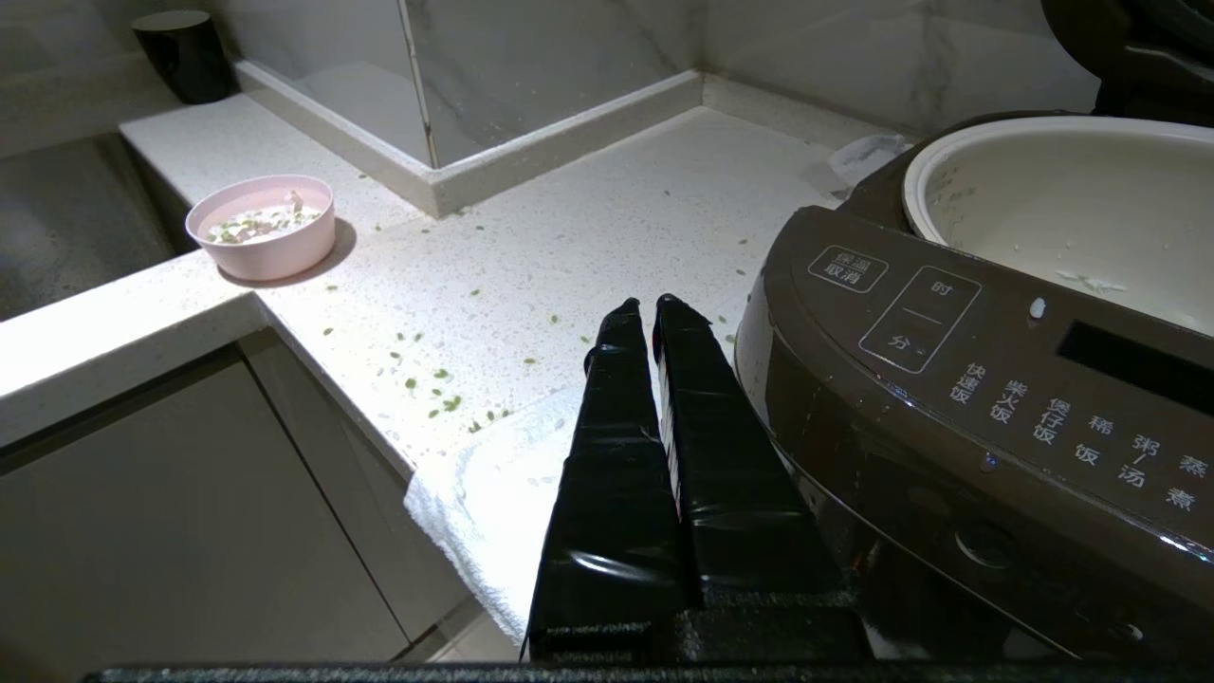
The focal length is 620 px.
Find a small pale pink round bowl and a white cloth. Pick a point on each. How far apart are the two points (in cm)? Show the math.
Small pale pink round bowl: pixel (271, 259), depth ≈ 50.8 cm
White cloth: pixel (482, 491), depth ≈ 36.5 cm
Offset across the image ≈ 26.0 cm
Depth offset = 50.8 − 36.5 = 14.3 cm
Straight-line distance = √(offset across the image² + depth offset²) = √(26.0² + 14.3²) = 29.7 cm
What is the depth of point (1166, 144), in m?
0.337
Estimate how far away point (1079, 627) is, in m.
0.152
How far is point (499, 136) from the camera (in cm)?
62.2
